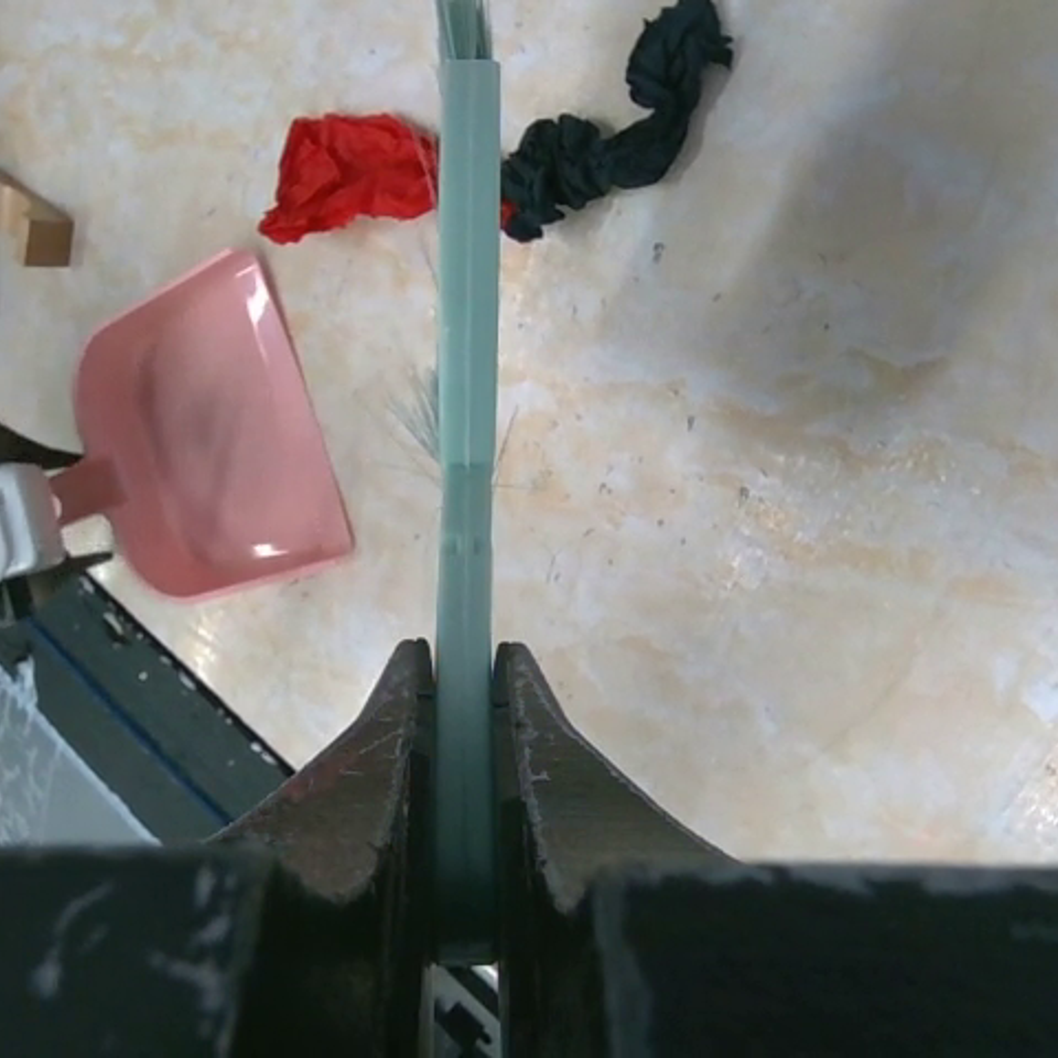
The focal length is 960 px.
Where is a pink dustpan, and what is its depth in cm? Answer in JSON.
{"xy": [203, 472], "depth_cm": 46.9}
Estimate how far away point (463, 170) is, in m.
0.156
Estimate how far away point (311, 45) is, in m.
0.373
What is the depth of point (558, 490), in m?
0.353
